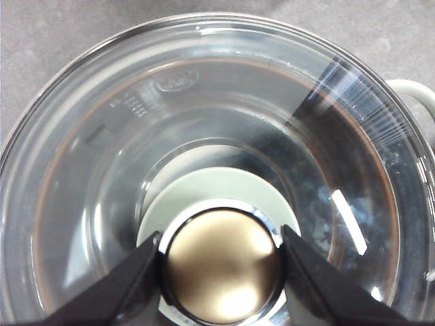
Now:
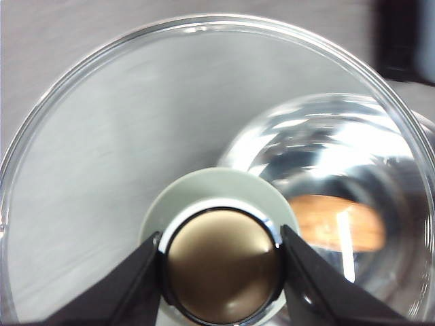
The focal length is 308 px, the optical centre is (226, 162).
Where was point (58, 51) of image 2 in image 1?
out of view
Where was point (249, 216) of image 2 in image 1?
moved
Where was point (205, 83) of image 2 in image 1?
[24, 62]
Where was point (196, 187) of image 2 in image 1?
moved
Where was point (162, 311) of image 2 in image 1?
on the gripper
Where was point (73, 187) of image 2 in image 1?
out of view
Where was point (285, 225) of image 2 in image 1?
on the gripper
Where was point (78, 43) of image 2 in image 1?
out of view
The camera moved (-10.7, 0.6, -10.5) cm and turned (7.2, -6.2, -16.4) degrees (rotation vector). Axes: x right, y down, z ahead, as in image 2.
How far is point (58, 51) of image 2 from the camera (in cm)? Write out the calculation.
Match in image 1: out of view, so can't triangulate
Depth ≈ 47.1 cm
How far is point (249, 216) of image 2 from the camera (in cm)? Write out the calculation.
Match in image 1: it moved, so can't triangulate
Depth ≈ 11.1 cm
